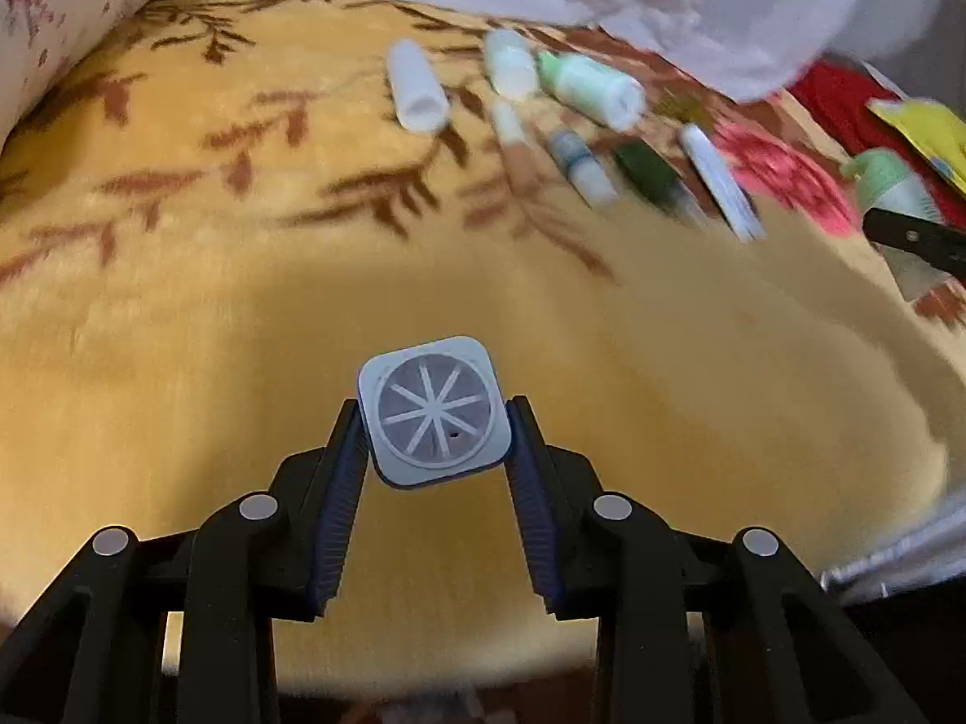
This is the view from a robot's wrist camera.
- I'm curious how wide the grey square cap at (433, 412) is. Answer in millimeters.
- 31 mm
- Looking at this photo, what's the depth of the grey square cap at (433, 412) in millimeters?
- 109 mm
